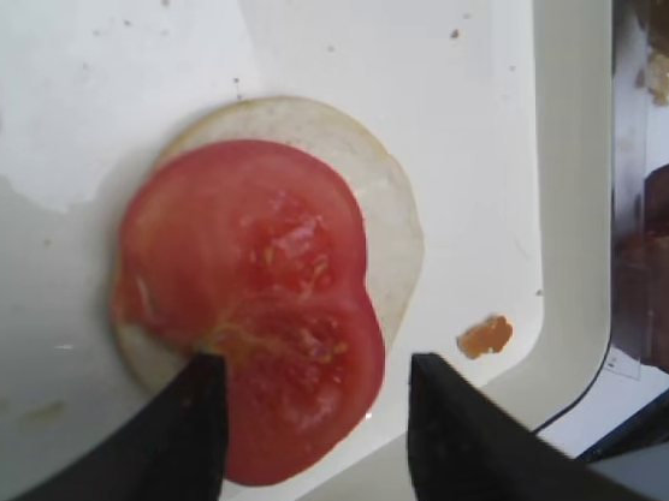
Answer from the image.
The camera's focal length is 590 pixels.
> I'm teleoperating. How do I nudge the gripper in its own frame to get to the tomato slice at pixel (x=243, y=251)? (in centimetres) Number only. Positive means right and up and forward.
(-2, 2, 3)
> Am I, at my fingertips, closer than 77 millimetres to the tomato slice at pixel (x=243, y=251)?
Yep
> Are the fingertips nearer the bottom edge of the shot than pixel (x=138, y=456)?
Nope
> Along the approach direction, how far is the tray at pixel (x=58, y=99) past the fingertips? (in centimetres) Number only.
3
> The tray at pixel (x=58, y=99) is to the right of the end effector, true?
Nope
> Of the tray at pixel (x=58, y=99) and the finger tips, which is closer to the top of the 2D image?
The tray at pixel (x=58, y=99)
